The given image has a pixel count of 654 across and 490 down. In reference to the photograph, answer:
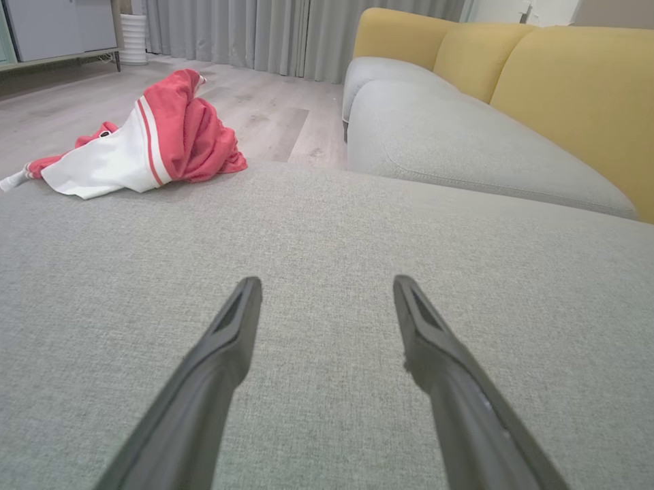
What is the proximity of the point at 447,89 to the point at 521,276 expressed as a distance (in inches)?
56.02

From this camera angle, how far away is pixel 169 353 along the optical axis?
185mm

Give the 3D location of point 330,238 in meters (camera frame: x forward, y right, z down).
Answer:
(0.291, 0.003, -0.006)

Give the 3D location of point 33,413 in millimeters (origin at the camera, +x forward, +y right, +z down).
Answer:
(152, -144, 82)

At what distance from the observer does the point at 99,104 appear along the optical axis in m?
1.795

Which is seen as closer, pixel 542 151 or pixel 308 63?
pixel 542 151

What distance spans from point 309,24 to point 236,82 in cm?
108.4

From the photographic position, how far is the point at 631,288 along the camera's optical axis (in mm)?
290

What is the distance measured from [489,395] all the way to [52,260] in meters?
0.286

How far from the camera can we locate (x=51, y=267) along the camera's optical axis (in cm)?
22.8

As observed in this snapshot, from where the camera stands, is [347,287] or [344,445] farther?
[347,287]

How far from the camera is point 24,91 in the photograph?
1814 mm

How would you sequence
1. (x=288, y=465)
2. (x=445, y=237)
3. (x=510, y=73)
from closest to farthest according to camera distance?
(x=288, y=465)
(x=445, y=237)
(x=510, y=73)

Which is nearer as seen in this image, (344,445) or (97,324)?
(344,445)

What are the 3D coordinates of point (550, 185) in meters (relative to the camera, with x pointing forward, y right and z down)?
(0.643, 0.434, -0.116)

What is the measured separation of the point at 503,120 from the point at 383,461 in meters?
1.129

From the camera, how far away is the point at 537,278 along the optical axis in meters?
0.282

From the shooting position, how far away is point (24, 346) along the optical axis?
0.584ft

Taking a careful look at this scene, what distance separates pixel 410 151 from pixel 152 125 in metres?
0.494

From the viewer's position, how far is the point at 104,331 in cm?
19.1

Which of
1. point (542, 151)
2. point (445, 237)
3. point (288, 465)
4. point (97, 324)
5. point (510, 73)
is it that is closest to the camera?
point (288, 465)

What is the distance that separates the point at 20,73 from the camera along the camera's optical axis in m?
2.088

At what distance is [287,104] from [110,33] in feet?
4.430
